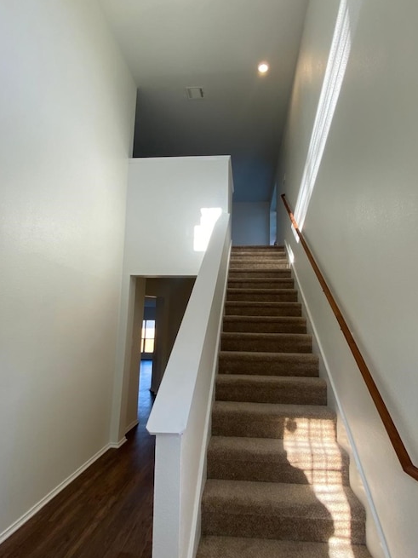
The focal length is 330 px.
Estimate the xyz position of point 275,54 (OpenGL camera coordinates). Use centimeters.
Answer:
(88, 293, -436)

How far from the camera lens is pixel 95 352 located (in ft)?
11.3

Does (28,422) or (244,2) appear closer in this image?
(28,422)

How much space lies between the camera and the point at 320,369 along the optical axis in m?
2.59

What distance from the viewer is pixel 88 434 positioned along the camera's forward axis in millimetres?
3246

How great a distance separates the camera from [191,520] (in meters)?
1.46

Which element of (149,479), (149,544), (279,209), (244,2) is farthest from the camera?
(279,209)

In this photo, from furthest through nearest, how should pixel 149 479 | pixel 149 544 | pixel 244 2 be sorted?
pixel 244 2 > pixel 149 479 > pixel 149 544

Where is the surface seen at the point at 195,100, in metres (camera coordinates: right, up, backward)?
(-0.20, 2.78, -5.26)

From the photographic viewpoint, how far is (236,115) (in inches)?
224

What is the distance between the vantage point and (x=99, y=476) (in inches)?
117

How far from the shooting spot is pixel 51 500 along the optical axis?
2.56 meters

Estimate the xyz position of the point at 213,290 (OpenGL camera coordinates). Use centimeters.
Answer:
(3, -8, -219)

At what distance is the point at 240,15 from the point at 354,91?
8.60 feet

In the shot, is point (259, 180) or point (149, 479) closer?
point (149, 479)

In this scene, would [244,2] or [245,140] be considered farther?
[245,140]

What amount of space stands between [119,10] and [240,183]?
506 cm

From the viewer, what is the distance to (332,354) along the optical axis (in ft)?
7.70

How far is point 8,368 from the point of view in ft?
7.26

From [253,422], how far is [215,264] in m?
1.15

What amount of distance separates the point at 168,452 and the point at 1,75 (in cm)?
247

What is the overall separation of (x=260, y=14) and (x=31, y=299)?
12.8 feet

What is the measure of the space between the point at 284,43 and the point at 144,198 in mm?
2625
